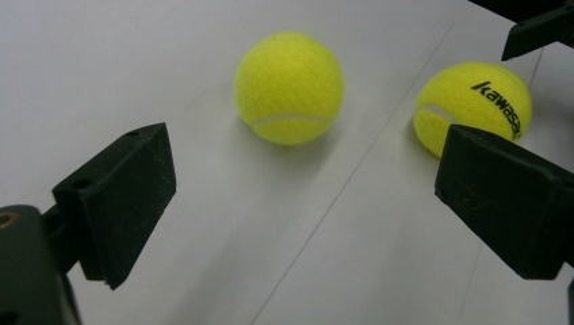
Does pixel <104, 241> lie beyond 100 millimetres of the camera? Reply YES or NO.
NO

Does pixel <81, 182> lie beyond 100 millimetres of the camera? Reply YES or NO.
NO

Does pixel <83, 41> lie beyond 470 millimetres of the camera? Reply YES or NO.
NO

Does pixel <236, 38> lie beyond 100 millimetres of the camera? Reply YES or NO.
YES

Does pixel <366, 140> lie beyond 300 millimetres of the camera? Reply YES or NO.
NO

